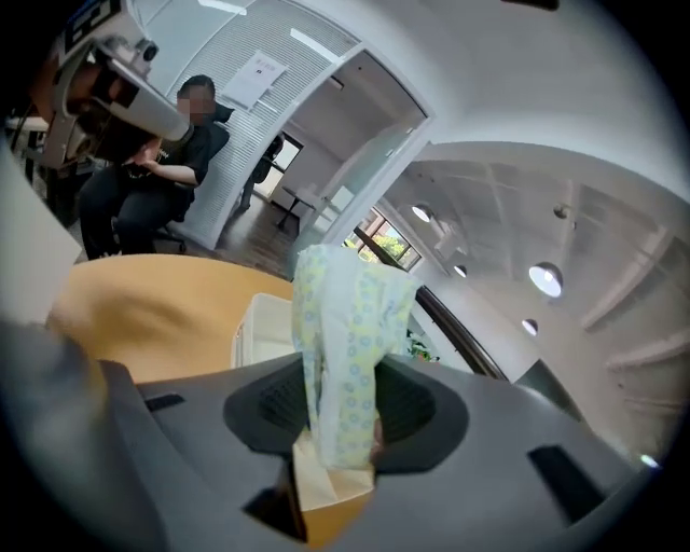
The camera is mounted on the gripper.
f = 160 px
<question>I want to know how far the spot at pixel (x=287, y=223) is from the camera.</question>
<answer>11.1ft</answer>
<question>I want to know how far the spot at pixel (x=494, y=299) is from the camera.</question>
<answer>13.2ft</answer>
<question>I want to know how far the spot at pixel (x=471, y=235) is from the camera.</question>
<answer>13.1ft</answer>
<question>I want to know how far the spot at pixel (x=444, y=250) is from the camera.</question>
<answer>11.8ft</answer>
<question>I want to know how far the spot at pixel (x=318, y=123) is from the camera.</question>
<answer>9.5ft</answer>
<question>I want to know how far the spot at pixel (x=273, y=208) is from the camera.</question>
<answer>11.6ft</answer>
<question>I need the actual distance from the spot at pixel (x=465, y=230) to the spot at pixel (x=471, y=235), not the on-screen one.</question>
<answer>0.8ft</answer>
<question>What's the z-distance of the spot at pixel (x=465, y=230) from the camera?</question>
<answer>13.2ft</answer>
